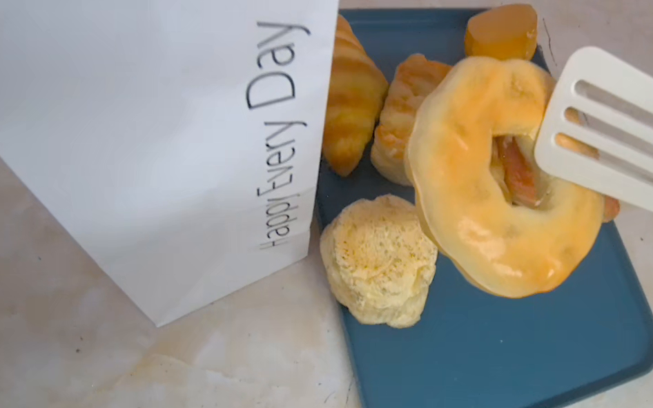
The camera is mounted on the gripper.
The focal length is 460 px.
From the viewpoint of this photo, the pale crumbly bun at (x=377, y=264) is 31.8 cm away.
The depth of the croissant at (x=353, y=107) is 38.6 cm.
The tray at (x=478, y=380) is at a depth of 33.7 cm.
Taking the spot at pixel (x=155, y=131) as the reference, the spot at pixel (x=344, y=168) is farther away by 20.5 cm.
